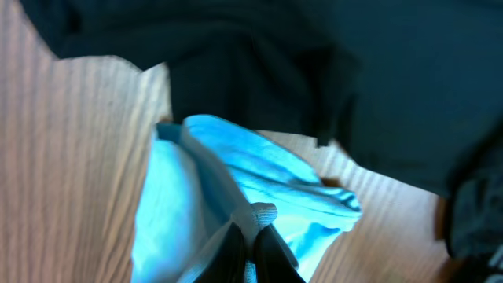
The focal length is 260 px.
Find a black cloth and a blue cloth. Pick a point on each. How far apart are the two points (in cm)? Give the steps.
Black cloth: pixel (262, 65), depth ≈ 17.0 cm
Blue cloth: pixel (264, 173), depth ≈ 20.9 cm
Difference in the image plane ≈ 7.7 cm
Depth difference = 20.9 - 17.0 = 3.9 cm
Distance = √(difference in the image plane² + depth difference²) = √(7.7² + 3.9²) = 8.6 cm
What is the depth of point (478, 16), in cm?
19.3
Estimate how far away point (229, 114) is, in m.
0.195
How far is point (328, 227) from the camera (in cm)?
22.1
